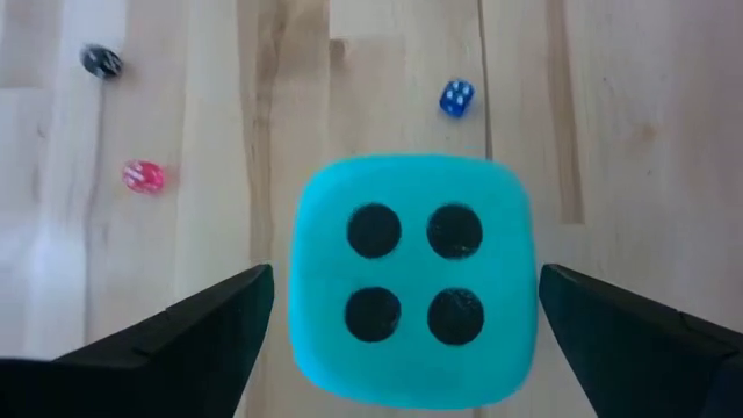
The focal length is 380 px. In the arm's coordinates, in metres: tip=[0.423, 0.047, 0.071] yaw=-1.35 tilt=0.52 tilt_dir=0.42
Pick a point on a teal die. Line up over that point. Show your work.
Teal die: pixel (413, 273)
Where the gripper would land: (409, 278)
Error right in the picture ≈ 0.001 m
Error up in the picture ≈ 0.001 m
Picture right, in the arm's axes = (cos(yaw), sin(yaw)) = (cos(-1.35), sin(-1.35)) = (0.219, -0.976)
Picture up, in the arm's axes = (-sin(yaw), cos(yaw)) = (0.976, 0.219)
Move = error right × picture right + error up × picture up = 0.001 × (0.219, -0.976) + 0.001 × (0.976, 0.219) = (0.001, -0.001) m
New position = tip + move = (0.423, 0.047) + (0.001, -0.001) = (0.424, 0.046) m
Length of the move = √(0.001² + (-0.001)²) = 0.001 m
Lined up before moving (within 0.02 m)? 0.001 < 0.02, so yes
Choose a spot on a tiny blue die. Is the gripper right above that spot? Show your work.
Tiny blue die: pixel (457, 94)
Where the gripper would land: (409, 278)
Error right in the picture ≈ 0.024 m
Error up in the picture ≈ 0.090 m
Picture right, in the arm's axes = (cos(yaw), sin(yaw)) = (cos(-1.35), sin(-1.35)) = (0.219, -0.976)
Picture up, in the arm's axes = (-sin(yaw), cos(yaw)) = (0.976, 0.219)
Move = error right × picture right + error up × picture up = 0.024 × (0.219, -0.976) + 0.090 × (0.976, 0.219) = (0.093, -0.004) m
New position = tip + move = (0.423, 0.047) + (0.093, -0.004) = (0.516, 0.043) m
Length of the move = √(0.093² + (-0.004)²) = 0.093 m
Lined up (within 0.02 m)? 0.093 ≥ 0.02, so no
